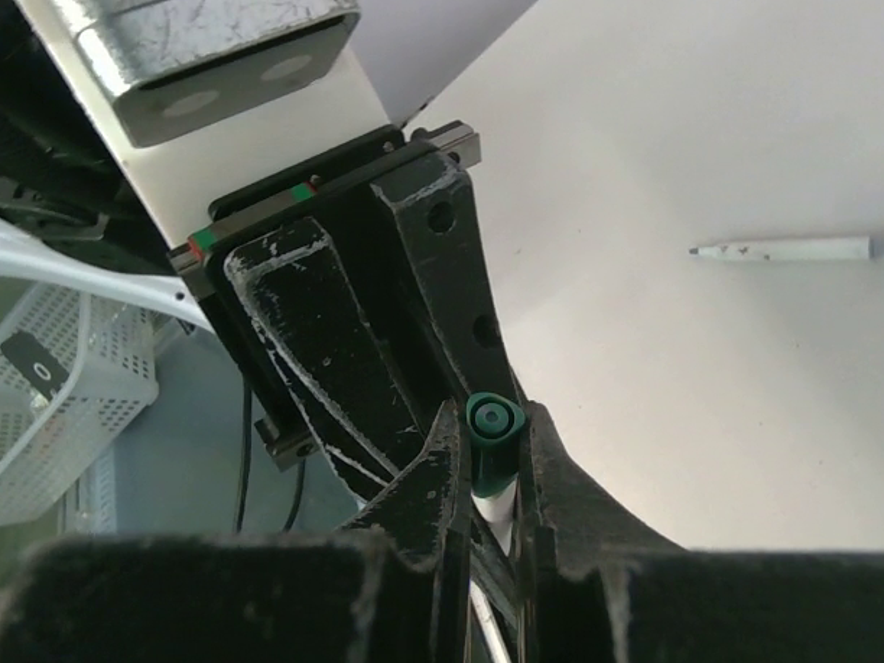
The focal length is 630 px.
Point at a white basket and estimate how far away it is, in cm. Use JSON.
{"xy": [20, 444], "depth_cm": 64.5}
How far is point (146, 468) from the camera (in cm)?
69.1
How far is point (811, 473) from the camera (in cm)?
33.0
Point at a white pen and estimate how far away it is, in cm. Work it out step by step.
Location: (825, 249)
Edges: (691, 254), (870, 247)
Span in pixels = sqrt((870 - 691)^2 + (254 - 247)^2) = 179 px
Real span ≈ 10.1 cm
Depth = focal length * real span / span in pixels = 630 * 10.1 / 179 = 35.5 cm
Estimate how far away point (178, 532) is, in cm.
62.1
